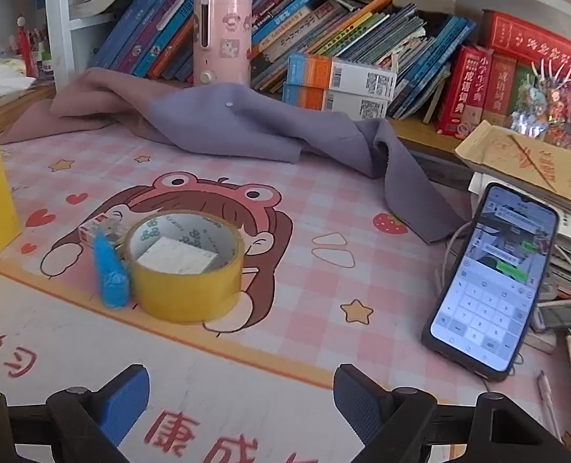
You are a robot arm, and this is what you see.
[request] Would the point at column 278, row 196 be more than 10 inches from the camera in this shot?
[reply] yep
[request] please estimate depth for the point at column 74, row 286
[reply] around 11.1 inches
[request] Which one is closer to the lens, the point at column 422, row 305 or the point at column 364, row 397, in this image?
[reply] the point at column 364, row 397
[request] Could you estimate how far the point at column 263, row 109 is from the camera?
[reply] around 18.7 inches
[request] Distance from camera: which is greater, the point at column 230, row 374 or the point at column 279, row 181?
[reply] the point at column 279, row 181
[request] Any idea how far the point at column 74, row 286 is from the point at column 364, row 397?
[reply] around 10.2 inches
